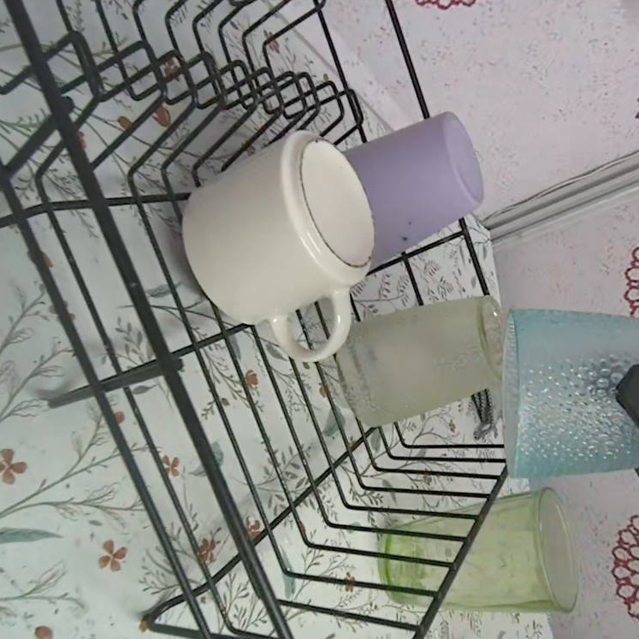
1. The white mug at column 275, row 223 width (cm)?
10.4
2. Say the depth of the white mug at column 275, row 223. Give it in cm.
29.5
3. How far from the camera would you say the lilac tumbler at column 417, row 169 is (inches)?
14.3
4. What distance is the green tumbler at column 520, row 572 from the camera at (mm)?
392
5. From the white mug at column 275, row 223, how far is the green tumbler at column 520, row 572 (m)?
0.266
